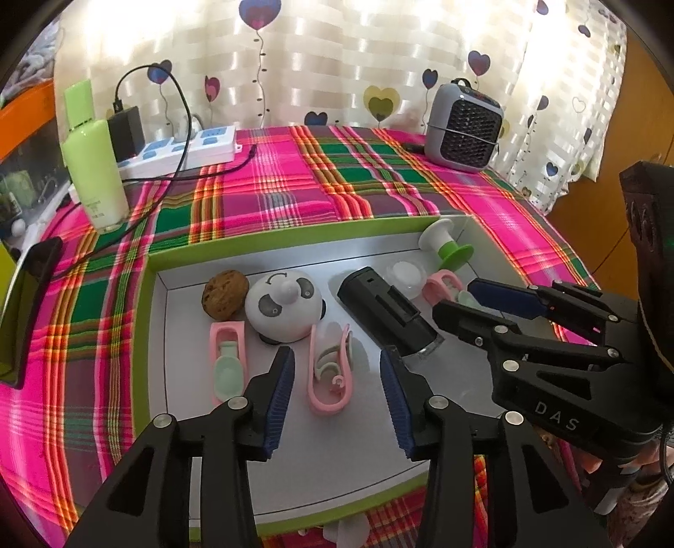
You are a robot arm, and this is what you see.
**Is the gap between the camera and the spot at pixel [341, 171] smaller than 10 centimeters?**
No.

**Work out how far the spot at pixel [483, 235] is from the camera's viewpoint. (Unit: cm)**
18.2 centimeters.

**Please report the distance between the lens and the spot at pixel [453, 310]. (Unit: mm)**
135 millimeters.

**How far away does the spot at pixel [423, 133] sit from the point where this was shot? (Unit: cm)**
44.6 centimeters.

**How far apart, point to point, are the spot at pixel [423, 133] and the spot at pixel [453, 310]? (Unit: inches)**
18.4 inches.

